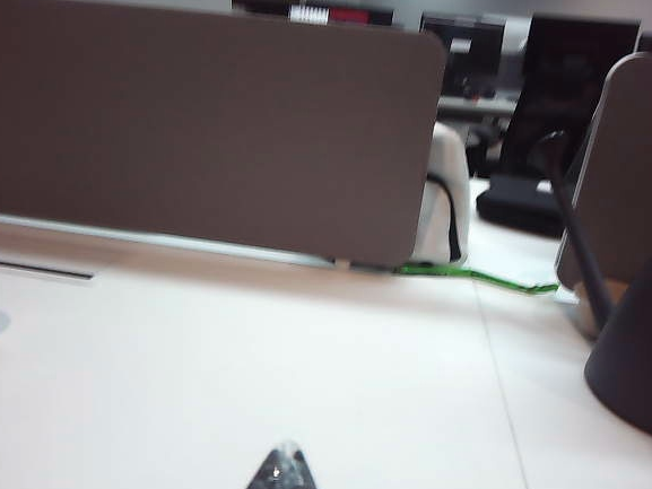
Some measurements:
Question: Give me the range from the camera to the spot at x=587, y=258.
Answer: About 61.4 cm

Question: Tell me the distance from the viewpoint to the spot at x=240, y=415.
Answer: About 46.7 cm

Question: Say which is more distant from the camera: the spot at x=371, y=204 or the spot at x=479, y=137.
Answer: The spot at x=479, y=137

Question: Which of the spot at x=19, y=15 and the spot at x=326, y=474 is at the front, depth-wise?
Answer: The spot at x=326, y=474

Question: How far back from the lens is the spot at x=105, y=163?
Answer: About 75.4 cm

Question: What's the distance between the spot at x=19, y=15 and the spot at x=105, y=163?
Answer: About 21.4 cm

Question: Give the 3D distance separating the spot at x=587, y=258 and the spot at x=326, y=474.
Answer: About 40.9 cm

